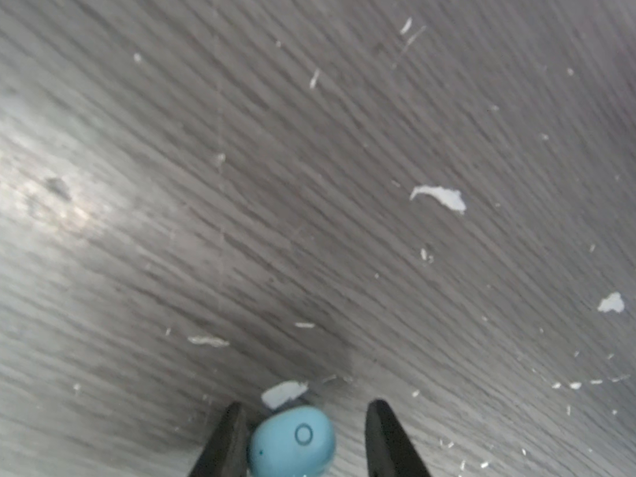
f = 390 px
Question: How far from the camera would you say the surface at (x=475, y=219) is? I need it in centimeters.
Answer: 9.9

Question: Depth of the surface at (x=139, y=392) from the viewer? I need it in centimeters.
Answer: 9.0

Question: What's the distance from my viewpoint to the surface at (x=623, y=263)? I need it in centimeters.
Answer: 12.0

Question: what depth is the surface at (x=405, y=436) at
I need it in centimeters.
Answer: 8.6

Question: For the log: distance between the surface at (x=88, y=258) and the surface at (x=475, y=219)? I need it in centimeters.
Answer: 8.8

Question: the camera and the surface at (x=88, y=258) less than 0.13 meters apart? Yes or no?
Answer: Yes

